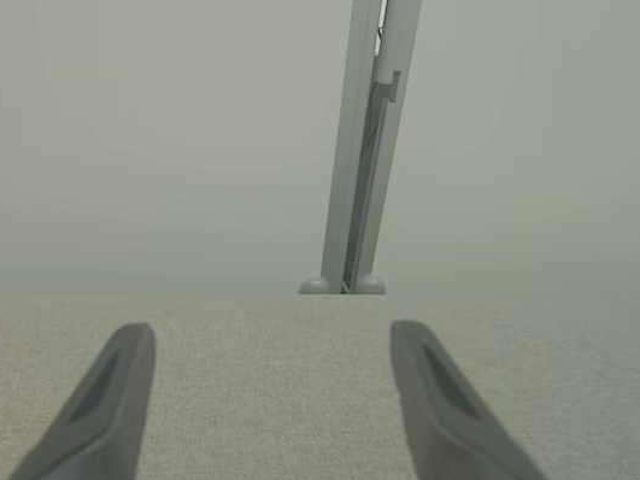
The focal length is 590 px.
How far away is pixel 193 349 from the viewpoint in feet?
1.243

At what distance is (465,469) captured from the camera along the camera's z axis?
7.5cm

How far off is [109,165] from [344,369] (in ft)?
1.423

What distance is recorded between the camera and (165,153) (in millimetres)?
684

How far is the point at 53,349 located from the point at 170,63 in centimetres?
38.4

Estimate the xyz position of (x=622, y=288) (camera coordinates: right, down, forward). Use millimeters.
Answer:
(419, 69, 836)

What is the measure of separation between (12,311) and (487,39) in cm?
56.8

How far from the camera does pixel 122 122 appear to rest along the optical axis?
0.662 meters

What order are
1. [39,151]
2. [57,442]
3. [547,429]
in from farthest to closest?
1. [39,151]
2. [547,429]
3. [57,442]

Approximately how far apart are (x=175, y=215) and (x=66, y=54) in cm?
20.8

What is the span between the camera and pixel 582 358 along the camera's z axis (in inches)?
16.38

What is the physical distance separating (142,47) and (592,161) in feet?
1.804

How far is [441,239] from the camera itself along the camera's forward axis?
78.8cm

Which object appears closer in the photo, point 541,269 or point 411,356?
point 411,356

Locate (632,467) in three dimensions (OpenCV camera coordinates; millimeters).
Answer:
(167, 121, 311)

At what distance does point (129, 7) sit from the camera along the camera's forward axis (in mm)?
621

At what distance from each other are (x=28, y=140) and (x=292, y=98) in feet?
0.980

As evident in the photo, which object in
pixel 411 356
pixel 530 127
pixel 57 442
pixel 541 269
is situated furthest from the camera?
pixel 541 269

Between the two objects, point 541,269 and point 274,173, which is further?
point 541,269

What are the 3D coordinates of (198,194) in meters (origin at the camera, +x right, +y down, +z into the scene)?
(-0.144, -0.053, 0.708)

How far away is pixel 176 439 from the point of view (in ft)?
0.960

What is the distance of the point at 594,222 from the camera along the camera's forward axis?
79.8 centimetres

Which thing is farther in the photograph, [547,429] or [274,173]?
[274,173]
